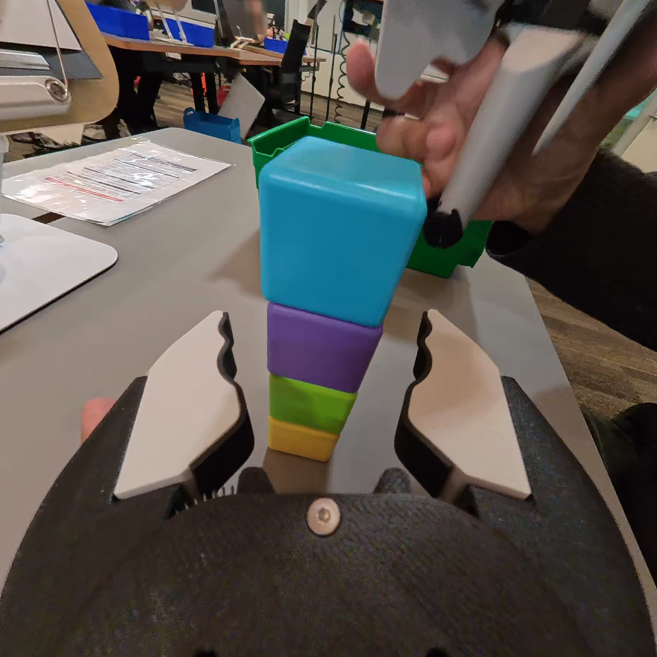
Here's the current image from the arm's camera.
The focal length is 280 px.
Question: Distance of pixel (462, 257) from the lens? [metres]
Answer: Around 0.338 m.

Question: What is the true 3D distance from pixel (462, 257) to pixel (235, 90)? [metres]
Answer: Around 3.235 m.

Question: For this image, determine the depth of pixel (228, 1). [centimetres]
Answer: Around 283.7 cm.

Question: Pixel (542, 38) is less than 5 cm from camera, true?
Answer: No.

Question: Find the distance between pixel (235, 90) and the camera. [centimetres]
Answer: Around 255.5 cm.

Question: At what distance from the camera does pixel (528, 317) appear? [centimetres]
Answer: Around 33.5 cm.

